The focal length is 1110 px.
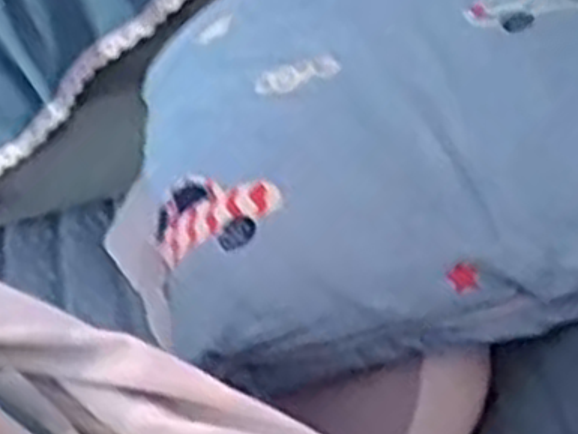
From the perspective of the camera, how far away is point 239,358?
25.28 inches

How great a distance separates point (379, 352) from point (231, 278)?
9.5 cm

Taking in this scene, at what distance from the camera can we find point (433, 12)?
0.70 metres

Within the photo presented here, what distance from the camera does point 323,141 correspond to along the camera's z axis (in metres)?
0.66

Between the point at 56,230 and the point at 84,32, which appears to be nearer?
the point at 84,32

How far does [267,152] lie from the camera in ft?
2.20

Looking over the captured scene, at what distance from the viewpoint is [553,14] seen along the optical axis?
68.0 cm

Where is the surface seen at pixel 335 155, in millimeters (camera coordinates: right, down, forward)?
(28, -36, 651)

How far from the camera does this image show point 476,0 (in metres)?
0.71

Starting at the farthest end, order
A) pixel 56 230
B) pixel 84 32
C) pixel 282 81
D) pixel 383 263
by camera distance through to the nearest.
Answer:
1. pixel 56 230
2. pixel 84 32
3. pixel 282 81
4. pixel 383 263

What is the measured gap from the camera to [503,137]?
2.058 ft

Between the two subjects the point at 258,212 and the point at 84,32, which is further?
the point at 84,32

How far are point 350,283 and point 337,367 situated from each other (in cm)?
5.4

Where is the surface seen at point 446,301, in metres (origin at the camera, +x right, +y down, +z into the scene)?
(0.090, 0.048, 0.625)

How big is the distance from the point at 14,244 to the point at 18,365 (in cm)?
46.6

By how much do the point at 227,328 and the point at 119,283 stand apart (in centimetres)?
27.5

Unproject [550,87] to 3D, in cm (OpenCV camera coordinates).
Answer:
(15.1, -7.5, 63.8)

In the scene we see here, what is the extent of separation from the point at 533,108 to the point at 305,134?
0.14 metres

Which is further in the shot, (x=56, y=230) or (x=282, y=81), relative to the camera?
(x=56, y=230)

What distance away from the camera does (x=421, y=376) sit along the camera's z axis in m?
0.65

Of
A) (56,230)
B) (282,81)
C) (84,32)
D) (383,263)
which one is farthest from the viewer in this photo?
(56,230)

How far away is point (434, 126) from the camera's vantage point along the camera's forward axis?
2.101 ft

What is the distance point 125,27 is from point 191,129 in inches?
6.39
